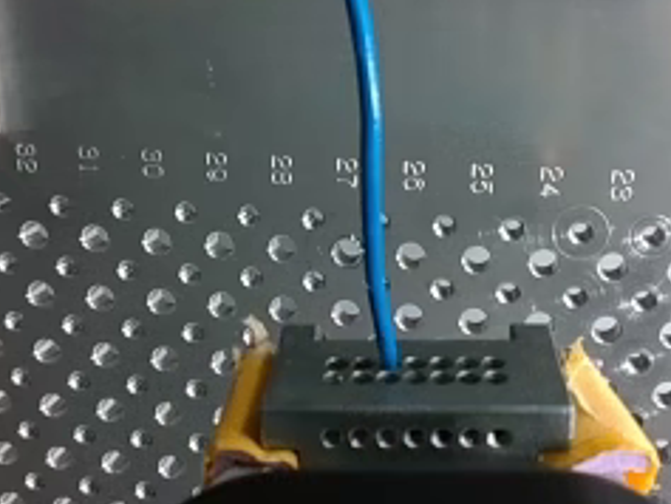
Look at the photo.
Estimate the camera's range to the spot at pixel (474, 94).
=> roughly 24.0 cm
Give me the range from the camera to the spot at pixel (539, 208).
=> roughly 24.6 cm
What is the direct line distance between the spot at pixel (179, 417) and the spot at pixel (539, 208)?
=> roughly 13.8 cm
What's the depth of the spot at pixel (550, 80) in this frame?
=> roughly 23.5 cm
I want to know how far the spot at pixel (89, 29) is from the camera.
=> roughly 25.7 cm
